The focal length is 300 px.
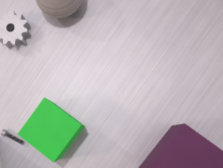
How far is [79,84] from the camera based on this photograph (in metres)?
0.275

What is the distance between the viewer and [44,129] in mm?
231

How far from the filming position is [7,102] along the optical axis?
0.891ft

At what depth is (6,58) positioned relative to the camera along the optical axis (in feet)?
0.915

